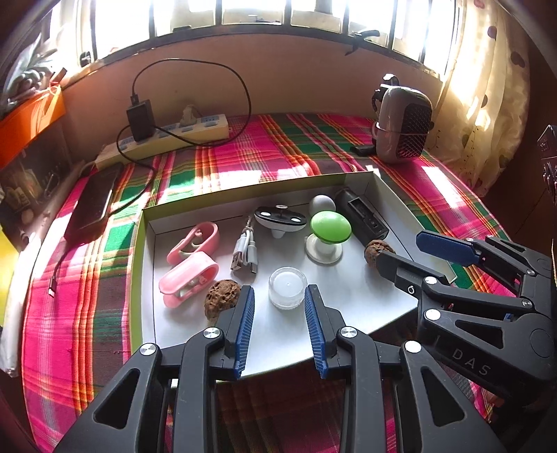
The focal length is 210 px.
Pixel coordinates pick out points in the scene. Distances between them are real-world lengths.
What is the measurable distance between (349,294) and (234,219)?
0.12 meters

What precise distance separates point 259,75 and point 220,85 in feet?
0.28

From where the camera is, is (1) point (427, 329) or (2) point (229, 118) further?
(2) point (229, 118)

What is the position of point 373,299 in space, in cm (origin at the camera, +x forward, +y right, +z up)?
(15.7, 7.7, -5.1)

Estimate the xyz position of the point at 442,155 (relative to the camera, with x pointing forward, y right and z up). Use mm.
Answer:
(542, 567, 281)

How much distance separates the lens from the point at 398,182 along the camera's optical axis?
0.28 meters

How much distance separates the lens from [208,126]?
31.2cm

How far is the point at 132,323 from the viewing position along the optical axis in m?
0.10

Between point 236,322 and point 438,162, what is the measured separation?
1.658ft

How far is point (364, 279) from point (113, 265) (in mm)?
235

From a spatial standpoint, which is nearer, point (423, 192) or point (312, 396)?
point (312, 396)

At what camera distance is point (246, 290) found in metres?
0.11

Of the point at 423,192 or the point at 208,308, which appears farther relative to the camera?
the point at 423,192

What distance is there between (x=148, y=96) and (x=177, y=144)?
0.17 metres

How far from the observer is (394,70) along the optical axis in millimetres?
377

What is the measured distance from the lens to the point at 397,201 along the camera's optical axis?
0.19 m

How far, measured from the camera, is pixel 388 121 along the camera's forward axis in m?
0.26

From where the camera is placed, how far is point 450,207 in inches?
9.81

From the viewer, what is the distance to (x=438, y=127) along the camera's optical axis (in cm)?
51.2

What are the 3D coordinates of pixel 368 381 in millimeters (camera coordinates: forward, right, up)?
(52, 28, -45)

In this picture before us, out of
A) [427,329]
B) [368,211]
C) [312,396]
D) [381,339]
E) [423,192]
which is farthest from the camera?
[423,192]

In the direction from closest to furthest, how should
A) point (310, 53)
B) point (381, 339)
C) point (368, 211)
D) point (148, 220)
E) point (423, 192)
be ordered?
1. point (381, 339)
2. point (148, 220)
3. point (368, 211)
4. point (423, 192)
5. point (310, 53)

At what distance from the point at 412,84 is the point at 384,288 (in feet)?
2.04
